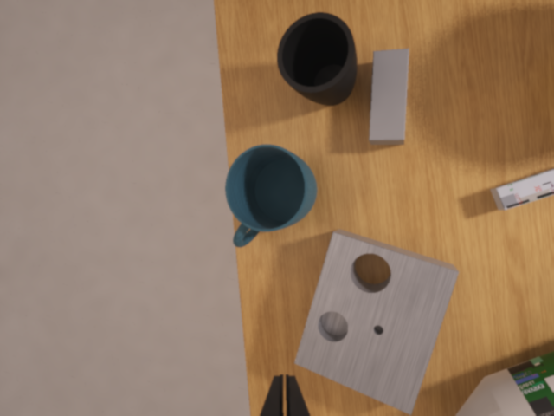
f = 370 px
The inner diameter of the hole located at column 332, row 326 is 2.9 cm.
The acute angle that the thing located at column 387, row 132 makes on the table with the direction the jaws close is 87°.
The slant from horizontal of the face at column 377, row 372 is 0°.
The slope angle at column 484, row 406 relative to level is 61°.
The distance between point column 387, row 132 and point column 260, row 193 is 15.0 cm.
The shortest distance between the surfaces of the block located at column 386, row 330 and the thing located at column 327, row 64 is 12.4 cm.
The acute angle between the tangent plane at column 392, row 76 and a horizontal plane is 0°.
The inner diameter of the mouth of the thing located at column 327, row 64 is 5.7 cm.
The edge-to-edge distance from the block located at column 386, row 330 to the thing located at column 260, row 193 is 3.2 cm.
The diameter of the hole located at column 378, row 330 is 0.9 cm.
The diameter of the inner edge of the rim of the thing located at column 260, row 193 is 7.7 cm.
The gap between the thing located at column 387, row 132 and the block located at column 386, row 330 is 9.3 cm.
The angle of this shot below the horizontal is 72°.
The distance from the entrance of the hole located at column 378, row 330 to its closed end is 1.4 cm.
